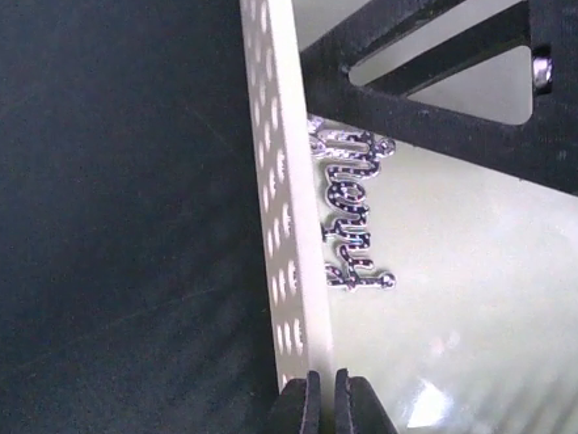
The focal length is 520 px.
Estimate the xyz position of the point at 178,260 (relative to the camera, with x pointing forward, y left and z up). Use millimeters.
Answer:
(175, 37, -15)

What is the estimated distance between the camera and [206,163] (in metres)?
0.185

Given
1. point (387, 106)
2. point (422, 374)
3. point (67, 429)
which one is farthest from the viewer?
point (422, 374)

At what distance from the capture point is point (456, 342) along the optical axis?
182 millimetres

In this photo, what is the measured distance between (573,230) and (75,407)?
0.194 m

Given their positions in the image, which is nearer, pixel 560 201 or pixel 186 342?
pixel 186 342

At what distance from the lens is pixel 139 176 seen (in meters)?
0.180

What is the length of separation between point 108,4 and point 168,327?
0.119m

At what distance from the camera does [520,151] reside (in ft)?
0.320

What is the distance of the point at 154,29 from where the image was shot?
19.5cm

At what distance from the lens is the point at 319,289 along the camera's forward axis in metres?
0.095

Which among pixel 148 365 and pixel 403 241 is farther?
pixel 403 241

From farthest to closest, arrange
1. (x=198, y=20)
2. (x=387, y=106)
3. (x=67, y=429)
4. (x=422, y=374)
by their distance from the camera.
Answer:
(x=198, y=20) > (x=422, y=374) > (x=67, y=429) > (x=387, y=106)

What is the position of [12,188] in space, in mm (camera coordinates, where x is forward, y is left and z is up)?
(171, 89, 9)

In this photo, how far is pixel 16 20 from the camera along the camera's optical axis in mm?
186

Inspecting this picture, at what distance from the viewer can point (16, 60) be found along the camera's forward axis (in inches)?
7.17

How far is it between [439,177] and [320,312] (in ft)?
0.382

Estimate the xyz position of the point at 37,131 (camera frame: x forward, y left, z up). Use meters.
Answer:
(0.177, 0.084, 0.028)

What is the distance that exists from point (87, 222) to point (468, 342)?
13.9 centimetres

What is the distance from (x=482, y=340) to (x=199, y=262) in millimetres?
106

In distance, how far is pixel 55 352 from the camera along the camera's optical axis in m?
0.162

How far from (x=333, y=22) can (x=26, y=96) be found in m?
0.113

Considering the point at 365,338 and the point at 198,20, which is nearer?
the point at 365,338
